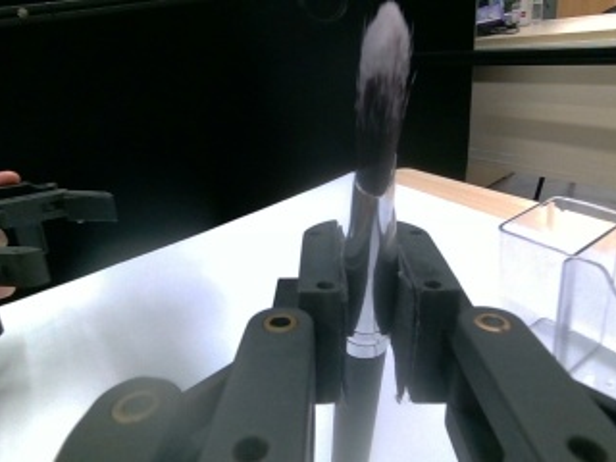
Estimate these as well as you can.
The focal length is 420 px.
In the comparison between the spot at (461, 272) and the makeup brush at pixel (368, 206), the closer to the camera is the makeup brush at pixel (368, 206).
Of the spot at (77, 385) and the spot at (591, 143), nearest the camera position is the spot at (77, 385).
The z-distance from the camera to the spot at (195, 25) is 1162 mm.
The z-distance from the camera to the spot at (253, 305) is 390 mm.
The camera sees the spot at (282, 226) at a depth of 531 mm.
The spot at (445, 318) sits 73 mm from the camera.
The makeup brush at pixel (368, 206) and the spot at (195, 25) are 1262 mm apart.
